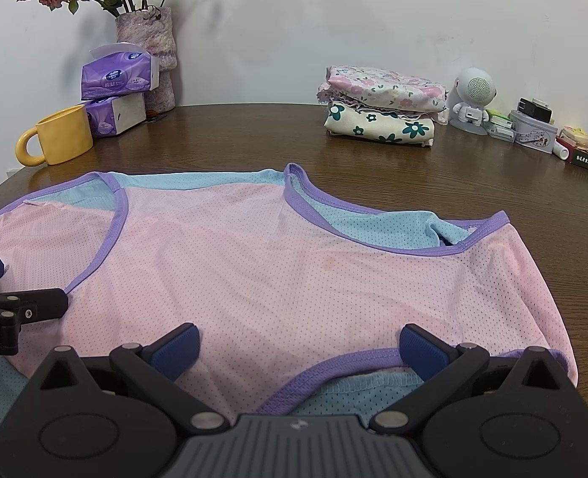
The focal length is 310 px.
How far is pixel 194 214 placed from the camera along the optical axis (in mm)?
248

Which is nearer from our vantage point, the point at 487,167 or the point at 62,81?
the point at 487,167

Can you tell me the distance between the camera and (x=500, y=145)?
0.467m

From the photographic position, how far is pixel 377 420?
5.3 centimetres

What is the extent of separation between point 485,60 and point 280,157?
0.523 metres

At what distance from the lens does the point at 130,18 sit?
0.448m

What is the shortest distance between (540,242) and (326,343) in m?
0.233

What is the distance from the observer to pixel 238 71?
2.014ft

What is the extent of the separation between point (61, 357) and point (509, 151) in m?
0.616

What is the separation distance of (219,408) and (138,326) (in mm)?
70

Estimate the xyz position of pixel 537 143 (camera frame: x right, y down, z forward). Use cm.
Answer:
(50.4, -20.4, 48.7)

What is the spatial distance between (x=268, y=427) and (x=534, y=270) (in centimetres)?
20.3

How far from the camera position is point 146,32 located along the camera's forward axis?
0.476 meters

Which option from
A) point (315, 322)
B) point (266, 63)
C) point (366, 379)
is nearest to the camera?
point (366, 379)

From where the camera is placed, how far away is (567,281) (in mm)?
185

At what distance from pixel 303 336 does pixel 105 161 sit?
38.8 cm

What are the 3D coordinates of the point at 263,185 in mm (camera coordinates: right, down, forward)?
(-28, -48, 282)

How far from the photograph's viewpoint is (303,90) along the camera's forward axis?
0.616m

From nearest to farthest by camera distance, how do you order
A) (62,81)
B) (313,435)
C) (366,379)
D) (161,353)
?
1. (313,435)
2. (161,353)
3. (366,379)
4. (62,81)

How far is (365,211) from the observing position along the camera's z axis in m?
0.250

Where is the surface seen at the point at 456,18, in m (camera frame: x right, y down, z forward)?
(0.326, -0.454, 0.462)

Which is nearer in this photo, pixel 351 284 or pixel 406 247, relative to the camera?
pixel 351 284

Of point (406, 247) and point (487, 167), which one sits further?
point (487, 167)
